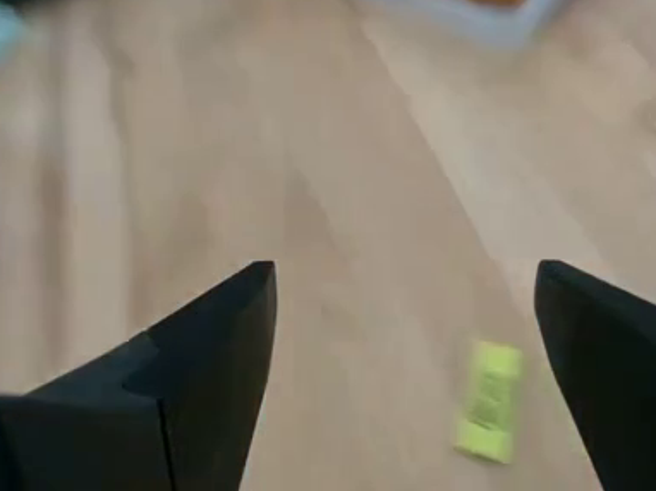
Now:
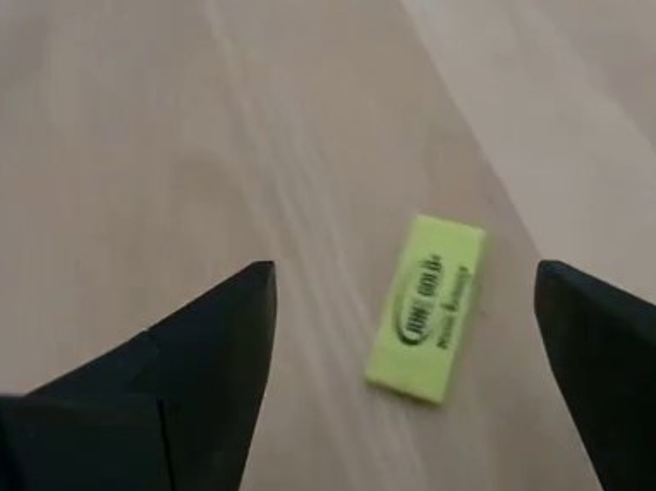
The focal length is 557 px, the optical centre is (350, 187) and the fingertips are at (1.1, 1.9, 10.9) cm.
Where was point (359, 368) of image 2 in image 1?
[453, 441]
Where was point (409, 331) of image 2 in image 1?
[480, 418]
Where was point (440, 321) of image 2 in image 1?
[499, 413]
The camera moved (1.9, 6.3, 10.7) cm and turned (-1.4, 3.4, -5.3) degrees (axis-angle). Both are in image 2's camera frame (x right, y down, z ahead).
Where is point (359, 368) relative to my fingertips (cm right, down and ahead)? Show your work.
In image 1: (453, 441)
Lens distortion: small
Without the rotation = (453, 441) rotated by (1.4, -3.4, 5.3) degrees = (396, 430)
Disparity in y = 430 − 368 = 62 px
Pixels from centre = 430 − 187 = 243 px
Depth = (focal length × move down − pixels from centre × move ahead) / disparity = (557 × 6.3 − 243 × 10.7) / 62 = (3509.1 − 2600.1) / 62 = 909 / 62 = 14.7 cm
Right of the camera = (x − centre x) × depth / focal length = (359 − 350) × 14.7 / 557 = 0.2 cm
Down from the camera = (y − centre y) × depth / focal length = (368 − 187) × 14.7 / 557 = 4.8 cm
From the fingertips = (right, down, depth) − fingertips = (0.2, 4.8, 14.7) − (1.1, 1.9, 10.9) = (-0.9, 2.9, 3.8) cm
Would the fingertips close on that exact spot? no
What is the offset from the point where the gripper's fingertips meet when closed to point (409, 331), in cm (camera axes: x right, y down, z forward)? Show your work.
In image 1: (480, 418)
Lens distortion: small
Without the rotation = (480, 418) rotated by (1.4, -3.4, 5.3) degrees = (424, 409)
Disparity in y = 409 − 331 = 78 px
Pixels from centre = 409 − 187 = 222 px
Depth = (focal length × move down − pixels from centre × move ahead) / disparity = (557 × 6.3 − 222 × 10.7) / 78 = (3509.1 − 2375.4) / 78 = 1133.7 / 78 = 14.5 cm
Right of the camera = (x − centre x) × depth / focal length = (409 − 350) × 14.5 / 557 = 1.5 cm
Down from the camera = (y − centre y) × depth / focal length = (331 − 187) × 14.5 / 557 = 3.7 cm
From the fingertips = (right, down, depth) − fingertips = (1.5, 3.7, 14.5) − (1.1, 1.9, 10.9) = (0.4, 1.8, 3.6) cm
Would the fingertips close on that exact spot? no
